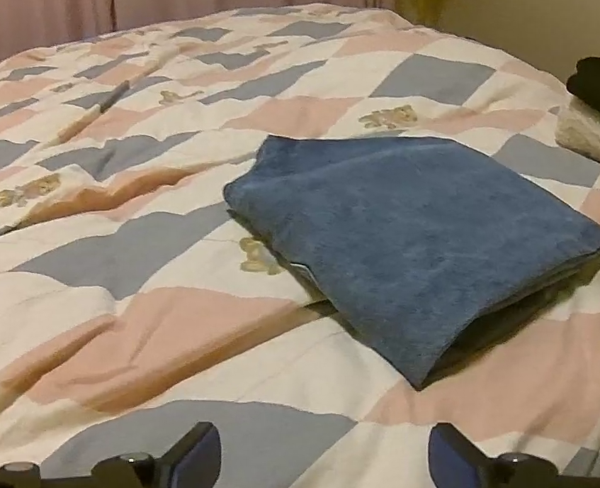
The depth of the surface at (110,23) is 177.8 centimetres.
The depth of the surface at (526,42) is 171.6 centimetres.
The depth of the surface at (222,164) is 59.9 centimetres.
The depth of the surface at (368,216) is 41.4 centimetres.
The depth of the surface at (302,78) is 81.0 centimetres.
